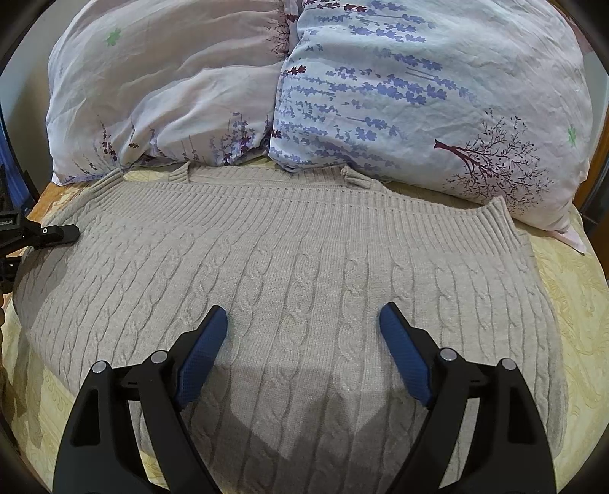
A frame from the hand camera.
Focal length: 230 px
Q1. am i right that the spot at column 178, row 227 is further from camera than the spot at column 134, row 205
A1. no

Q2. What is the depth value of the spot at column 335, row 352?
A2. 10.0cm

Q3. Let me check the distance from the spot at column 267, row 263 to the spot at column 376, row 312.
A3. 6.7cm

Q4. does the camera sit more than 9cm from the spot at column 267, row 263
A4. yes

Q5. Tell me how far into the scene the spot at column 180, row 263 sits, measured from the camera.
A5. 13.4cm

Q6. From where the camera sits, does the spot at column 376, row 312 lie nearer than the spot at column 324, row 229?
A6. yes

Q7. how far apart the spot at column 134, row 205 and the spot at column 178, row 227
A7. 8.2cm

